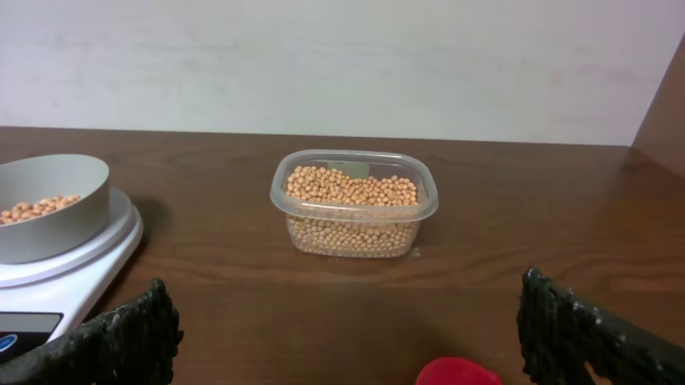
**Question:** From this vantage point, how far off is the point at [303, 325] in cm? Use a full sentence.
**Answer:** The camera is separated from the point at [303, 325] by 28.3 centimetres.

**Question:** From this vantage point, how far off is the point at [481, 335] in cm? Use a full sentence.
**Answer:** The camera is separated from the point at [481, 335] by 28.2 centimetres.

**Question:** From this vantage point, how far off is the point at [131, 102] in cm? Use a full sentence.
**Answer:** The camera is separated from the point at [131, 102] by 57.9 centimetres.

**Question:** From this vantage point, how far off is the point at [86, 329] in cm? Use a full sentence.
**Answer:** The camera is separated from the point at [86, 329] by 7.0 centimetres.

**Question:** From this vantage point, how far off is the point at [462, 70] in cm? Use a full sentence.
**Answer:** The camera is separated from the point at [462, 70] by 56.3 centimetres.

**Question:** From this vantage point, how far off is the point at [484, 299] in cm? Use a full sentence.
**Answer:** The camera is separated from the point at [484, 299] by 31.3 centimetres.

